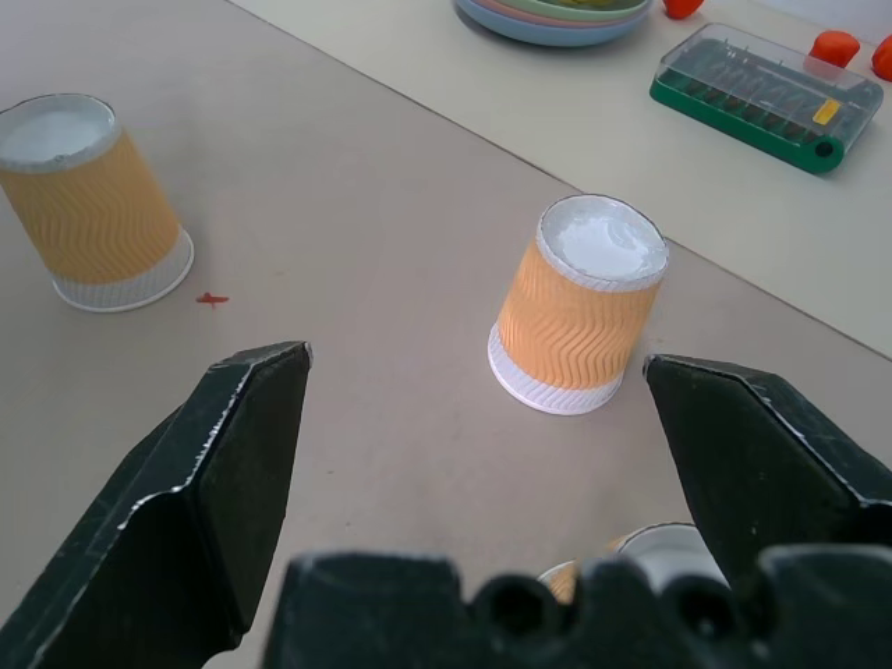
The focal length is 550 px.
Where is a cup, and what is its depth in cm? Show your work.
Location: (565, 333)
Edges: (535, 408), (618, 201)
Size in pixels = sqrt((618 - 535)**2 + (408 - 201)**2) = 223 px
True size ~ 10.5 cm
Depth = focal length * true size / size in pixels = 550 * 10.5 / 223 = 25.9 cm
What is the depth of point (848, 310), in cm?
33.6
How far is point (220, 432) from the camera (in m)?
0.064
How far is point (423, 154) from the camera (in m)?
0.400
